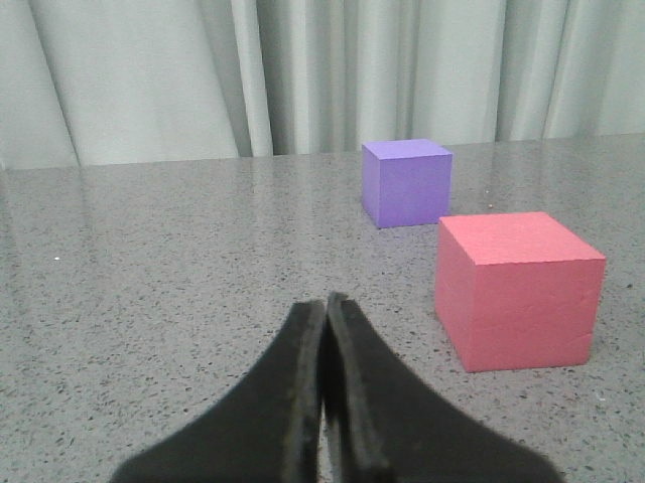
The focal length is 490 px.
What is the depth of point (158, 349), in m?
0.266
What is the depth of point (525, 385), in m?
0.231
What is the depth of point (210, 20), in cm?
60.2
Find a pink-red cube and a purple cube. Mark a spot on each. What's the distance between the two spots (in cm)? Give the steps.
Pink-red cube: pixel (516, 290), depth ≈ 22.6 cm
Purple cube: pixel (405, 181), depth ≈ 39.8 cm
Offset across the image ≈ 6.6 cm
Depth offset = 39.8 − 22.6 = 17.2 cm
Straight-line distance = √(offset across the image² + depth offset²) = √(6.6² + 17.2²) = 18.4 cm
